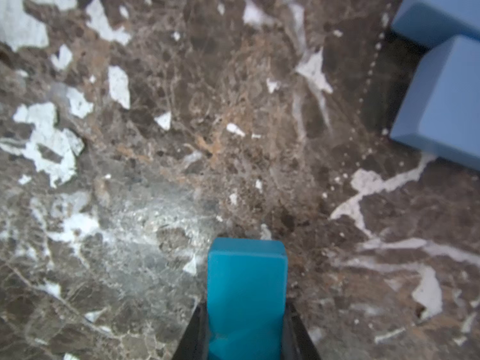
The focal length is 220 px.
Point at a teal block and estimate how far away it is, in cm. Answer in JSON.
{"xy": [247, 264], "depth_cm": 7.9}
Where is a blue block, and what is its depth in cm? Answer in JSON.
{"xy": [475, 114], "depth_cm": 6.7}
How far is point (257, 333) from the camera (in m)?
0.081
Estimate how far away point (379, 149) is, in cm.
8.4
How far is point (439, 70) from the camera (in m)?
0.067
